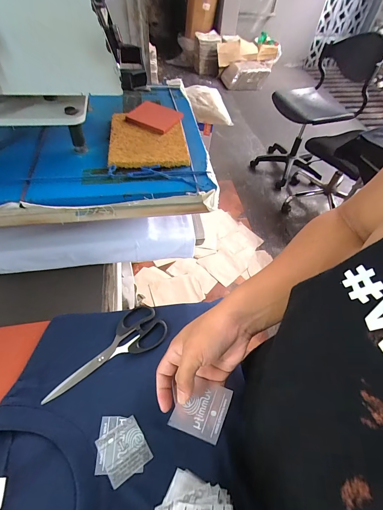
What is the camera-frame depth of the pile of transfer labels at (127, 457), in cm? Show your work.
Edge pixels: (116, 416), (116, 489)
True size across the line of sight ≈ 8.7 cm
Size in the image = 489 - 416 = 73 px
Focal length ≈ 270 px
Depth = focal length × true size / size in the image = 270 × 8.7 / 73 = 32.2 cm
